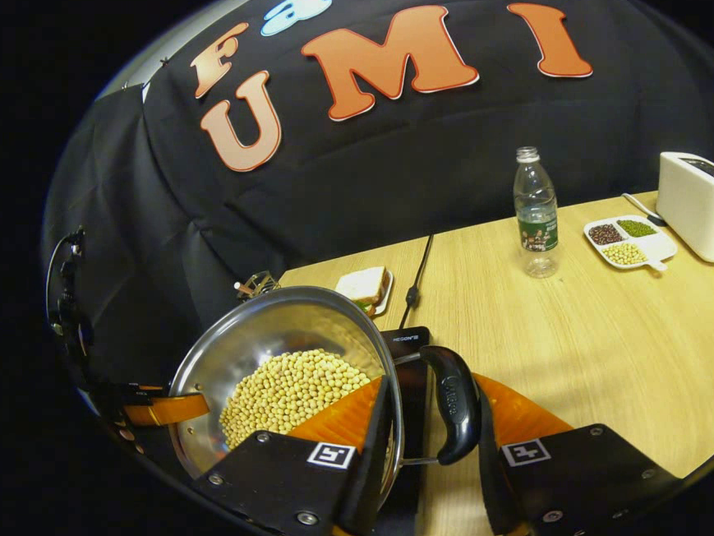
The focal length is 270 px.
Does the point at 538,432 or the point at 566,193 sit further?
the point at 566,193

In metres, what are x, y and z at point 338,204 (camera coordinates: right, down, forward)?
(-0.054, -0.193, 0.702)

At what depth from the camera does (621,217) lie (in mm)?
317

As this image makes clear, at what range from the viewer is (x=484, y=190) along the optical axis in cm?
56.6

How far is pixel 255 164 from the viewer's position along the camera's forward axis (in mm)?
680

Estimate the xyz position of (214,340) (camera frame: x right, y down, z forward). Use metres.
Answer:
(-0.166, 0.089, 0.256)

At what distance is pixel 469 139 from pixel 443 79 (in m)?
0.178

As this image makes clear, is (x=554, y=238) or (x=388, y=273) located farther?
(x=388, y=273)

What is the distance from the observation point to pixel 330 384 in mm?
214

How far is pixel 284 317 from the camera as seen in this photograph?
0.834 feet

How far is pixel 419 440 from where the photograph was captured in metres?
0.199

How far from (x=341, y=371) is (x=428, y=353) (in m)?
0.117

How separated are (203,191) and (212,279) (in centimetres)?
34.6

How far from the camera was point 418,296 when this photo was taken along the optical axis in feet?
1.500

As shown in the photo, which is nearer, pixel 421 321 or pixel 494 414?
pixel 494 414

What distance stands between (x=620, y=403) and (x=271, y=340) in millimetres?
391

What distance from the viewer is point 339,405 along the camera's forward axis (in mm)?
111

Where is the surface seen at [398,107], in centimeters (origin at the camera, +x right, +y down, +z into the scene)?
(6.9, -41.0, 49.1)

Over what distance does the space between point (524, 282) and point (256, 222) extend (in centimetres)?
78.9

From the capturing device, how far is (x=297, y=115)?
21.75 inches

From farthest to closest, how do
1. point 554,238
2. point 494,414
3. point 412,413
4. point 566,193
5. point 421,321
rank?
point 566,193 > point 421,321 > point 554,238 > point 412,413 > point 494,414

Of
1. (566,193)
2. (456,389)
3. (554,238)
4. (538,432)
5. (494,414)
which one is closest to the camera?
(538,432)

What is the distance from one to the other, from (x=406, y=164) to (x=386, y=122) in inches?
5.02
